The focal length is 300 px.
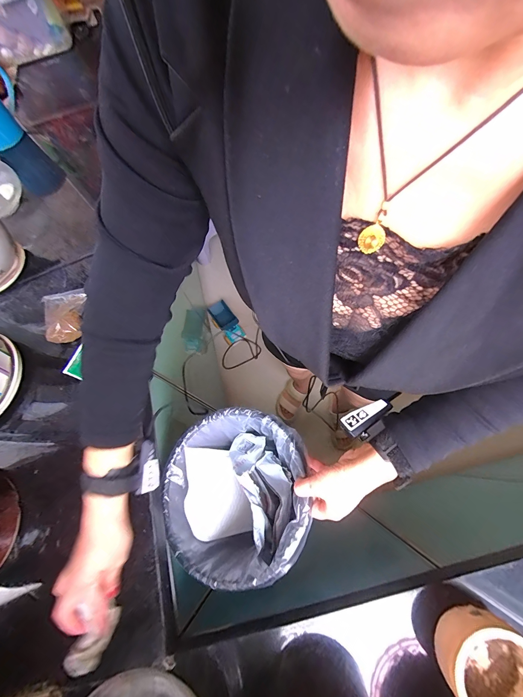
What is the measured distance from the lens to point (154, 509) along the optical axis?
418 millimetres

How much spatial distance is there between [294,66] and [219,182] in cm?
7.1

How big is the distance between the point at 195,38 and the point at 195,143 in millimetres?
44

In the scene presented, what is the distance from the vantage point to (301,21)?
13.4 centimetres

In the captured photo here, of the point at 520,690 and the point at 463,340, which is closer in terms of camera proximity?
the point at 463,340

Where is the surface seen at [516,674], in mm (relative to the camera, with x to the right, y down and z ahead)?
(269, 344, 316)

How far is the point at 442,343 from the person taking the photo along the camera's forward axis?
8.51 inches

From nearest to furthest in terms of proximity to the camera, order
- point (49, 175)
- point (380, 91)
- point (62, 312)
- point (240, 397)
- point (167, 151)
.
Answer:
point (380, 91)
point (167, 151)
point (62, 312)
point (49, 175)
point (240, 397)

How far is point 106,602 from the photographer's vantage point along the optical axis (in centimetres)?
36.6

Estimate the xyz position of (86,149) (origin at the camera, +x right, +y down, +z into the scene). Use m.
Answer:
(-0.604, -0.687, 1.036)

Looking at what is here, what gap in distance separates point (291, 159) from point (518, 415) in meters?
0.338

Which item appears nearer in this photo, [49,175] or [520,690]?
[520,690]

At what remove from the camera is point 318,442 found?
60.02 inches

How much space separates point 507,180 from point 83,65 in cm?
129.7

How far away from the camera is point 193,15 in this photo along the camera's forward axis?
0.477ft

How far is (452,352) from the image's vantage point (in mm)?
218

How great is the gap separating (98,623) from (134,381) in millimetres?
295

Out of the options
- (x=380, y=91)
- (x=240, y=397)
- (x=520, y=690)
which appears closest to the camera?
(x=380, y=91)

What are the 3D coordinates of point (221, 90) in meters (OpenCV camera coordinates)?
(-0.022, -0.139, 0.161)

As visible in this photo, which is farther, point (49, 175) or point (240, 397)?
point (240, 397)

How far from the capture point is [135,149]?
8.06 inches

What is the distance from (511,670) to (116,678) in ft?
1.388

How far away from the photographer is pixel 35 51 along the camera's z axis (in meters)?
0.835
